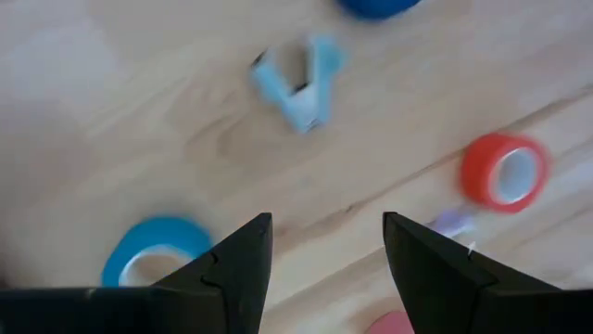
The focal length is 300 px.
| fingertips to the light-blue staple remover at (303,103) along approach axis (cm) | 8.2 |
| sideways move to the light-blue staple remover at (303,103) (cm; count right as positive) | -0.8 |
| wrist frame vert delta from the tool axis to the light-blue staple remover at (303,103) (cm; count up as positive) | 3.2 |
